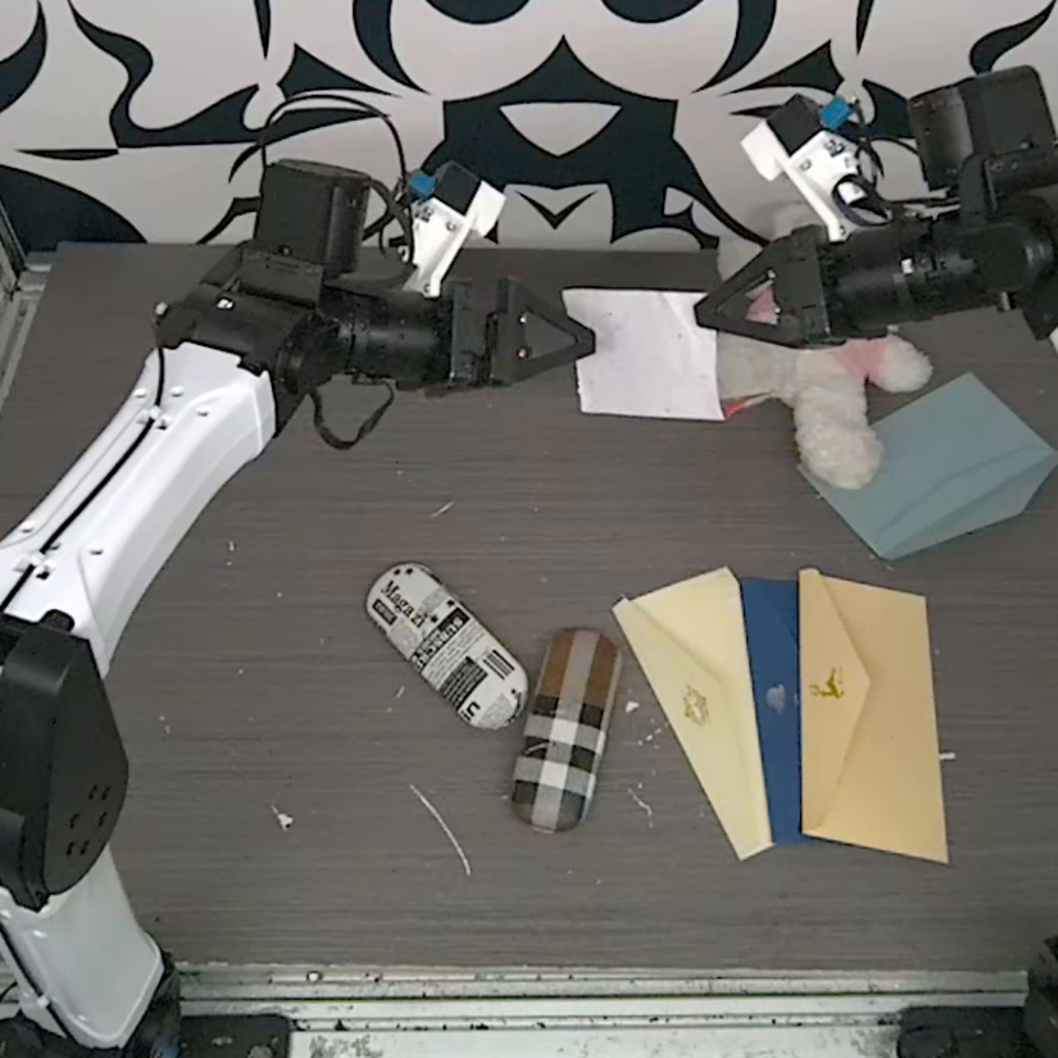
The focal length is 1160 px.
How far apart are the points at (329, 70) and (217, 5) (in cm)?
11.4
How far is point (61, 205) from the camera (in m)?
1.204
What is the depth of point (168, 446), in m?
0.547
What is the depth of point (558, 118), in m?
1.138
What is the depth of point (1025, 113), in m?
0.588
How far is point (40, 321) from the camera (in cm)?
117.7
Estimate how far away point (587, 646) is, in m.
0.917
